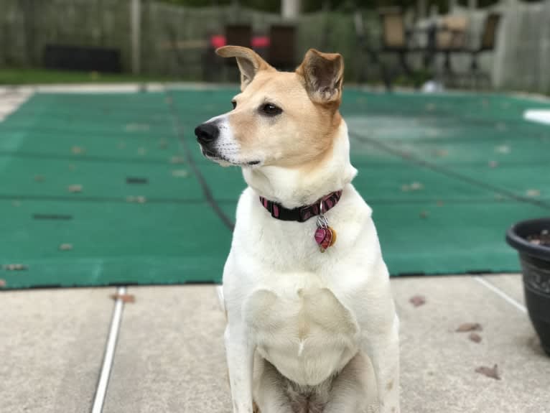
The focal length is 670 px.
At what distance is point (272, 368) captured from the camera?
7.84 ft

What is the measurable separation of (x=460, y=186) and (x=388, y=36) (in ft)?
31.9

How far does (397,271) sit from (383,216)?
4.19 ft

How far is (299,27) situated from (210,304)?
18953mm

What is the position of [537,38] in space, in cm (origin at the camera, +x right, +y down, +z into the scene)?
(618, -396, 1577)

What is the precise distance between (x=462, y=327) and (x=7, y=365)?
2.14m

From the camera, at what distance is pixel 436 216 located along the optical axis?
17.5 feet

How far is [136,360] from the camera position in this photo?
295cm

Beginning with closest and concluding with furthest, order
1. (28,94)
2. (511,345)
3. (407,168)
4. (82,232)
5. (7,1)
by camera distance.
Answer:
(511,345) < (82,232) < (407,168) < (28,94) < (7,1)

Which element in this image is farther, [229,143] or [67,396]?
[67,396]

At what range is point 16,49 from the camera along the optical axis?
21.4 meters

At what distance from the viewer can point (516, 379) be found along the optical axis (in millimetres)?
2834

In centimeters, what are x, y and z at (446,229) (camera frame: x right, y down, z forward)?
(128, 17, 498)

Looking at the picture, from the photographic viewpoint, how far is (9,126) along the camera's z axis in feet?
27.6

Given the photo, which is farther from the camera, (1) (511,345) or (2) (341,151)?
(1) (511,345)

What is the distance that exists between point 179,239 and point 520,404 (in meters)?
2.66

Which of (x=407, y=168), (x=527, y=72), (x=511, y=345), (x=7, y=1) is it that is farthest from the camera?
(x=7, y=1)

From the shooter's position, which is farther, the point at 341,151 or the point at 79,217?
the point at 79,217

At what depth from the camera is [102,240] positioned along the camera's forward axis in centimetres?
457

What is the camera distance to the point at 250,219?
224 cm

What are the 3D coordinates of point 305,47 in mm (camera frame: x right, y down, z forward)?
(990, -5148, 21703)

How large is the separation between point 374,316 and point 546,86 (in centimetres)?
1524

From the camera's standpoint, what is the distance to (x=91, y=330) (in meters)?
3.24
